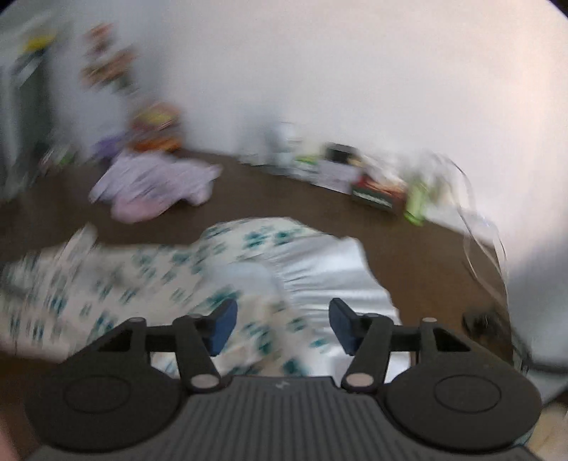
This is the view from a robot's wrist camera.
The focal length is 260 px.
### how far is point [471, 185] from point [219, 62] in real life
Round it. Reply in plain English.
The straight-line distance between point [219, 62] and point [471, 185] is 78 cm.

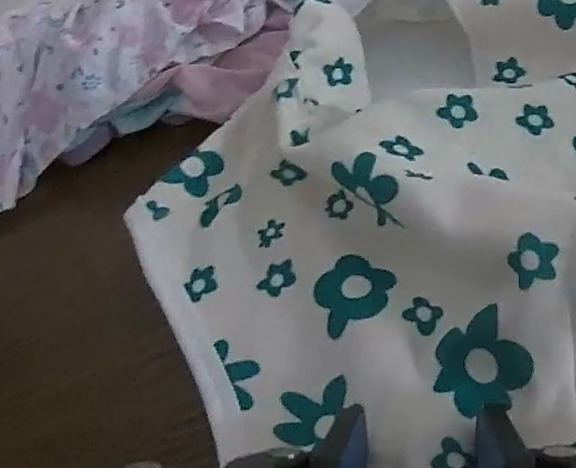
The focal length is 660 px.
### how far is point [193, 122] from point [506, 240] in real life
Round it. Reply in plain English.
The straight-line distance between point [506, 240] and point [193, 122] is 21 cm.

